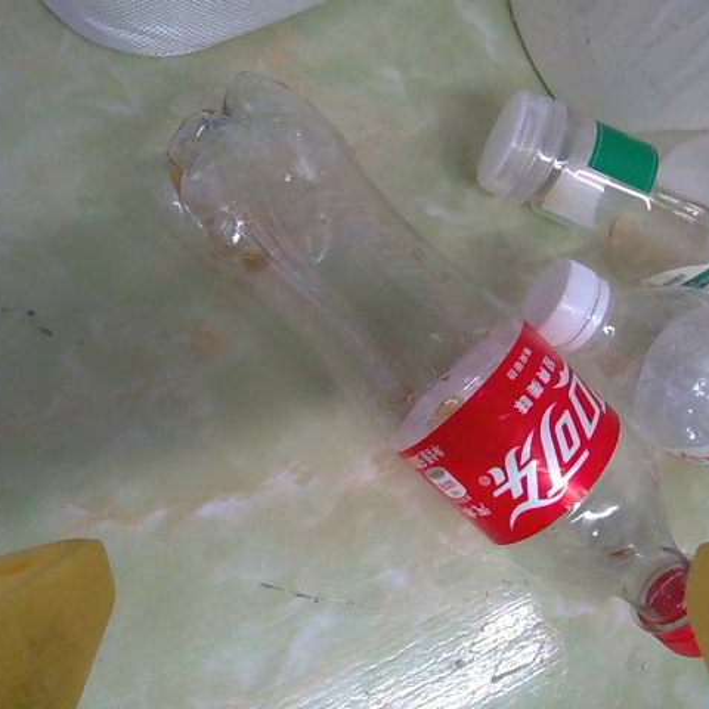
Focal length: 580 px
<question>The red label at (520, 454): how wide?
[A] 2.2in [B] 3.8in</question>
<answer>[A]</answer>
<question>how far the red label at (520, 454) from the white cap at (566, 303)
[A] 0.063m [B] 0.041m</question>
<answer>[A]</answer>
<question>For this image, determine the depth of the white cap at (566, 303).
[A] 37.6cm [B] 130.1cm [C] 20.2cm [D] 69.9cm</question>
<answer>[C]</answer>
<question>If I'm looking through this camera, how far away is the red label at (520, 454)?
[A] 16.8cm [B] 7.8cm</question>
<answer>[A]</answer>
